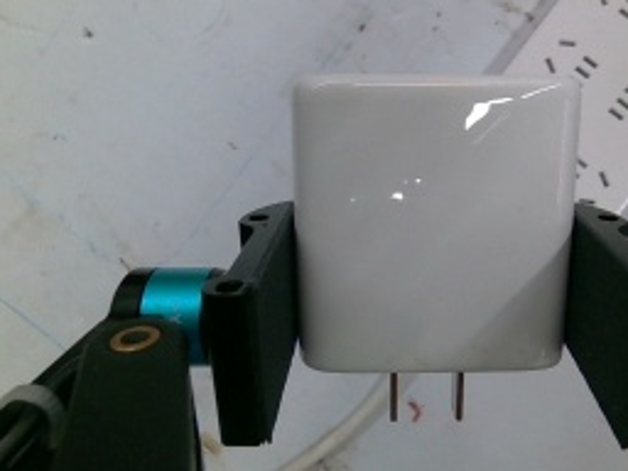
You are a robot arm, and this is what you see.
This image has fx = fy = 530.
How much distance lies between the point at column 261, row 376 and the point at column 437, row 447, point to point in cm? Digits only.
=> 22.8
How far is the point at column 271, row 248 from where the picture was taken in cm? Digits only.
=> 9.0
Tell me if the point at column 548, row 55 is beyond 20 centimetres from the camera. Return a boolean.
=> true
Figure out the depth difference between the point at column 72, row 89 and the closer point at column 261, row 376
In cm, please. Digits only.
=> 22.7
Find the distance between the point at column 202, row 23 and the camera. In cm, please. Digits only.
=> 29.9
